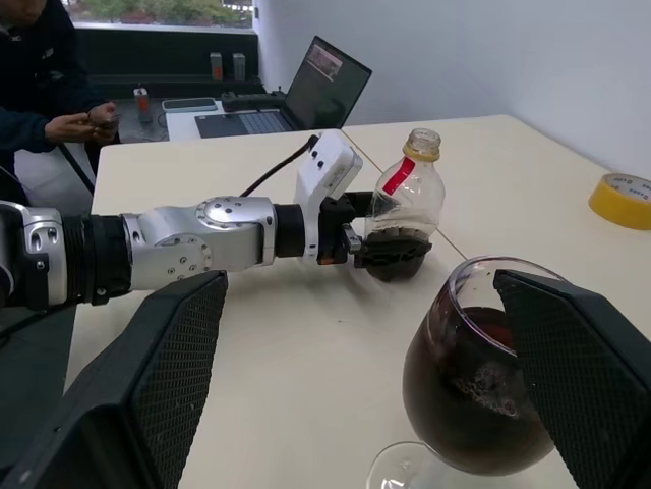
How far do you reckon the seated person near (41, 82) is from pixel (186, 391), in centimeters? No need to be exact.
Close to 123 centimeters.
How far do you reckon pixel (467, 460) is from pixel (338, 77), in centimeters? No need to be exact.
Close to 87 centimeters.
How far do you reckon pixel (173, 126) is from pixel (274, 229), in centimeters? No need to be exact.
Close to 78 centimeters.
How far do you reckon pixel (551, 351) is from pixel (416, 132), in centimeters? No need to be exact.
Close to 29 centimeters.
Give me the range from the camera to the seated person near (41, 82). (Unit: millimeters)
The depth is 996 millimeters.
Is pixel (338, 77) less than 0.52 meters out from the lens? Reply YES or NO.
NO
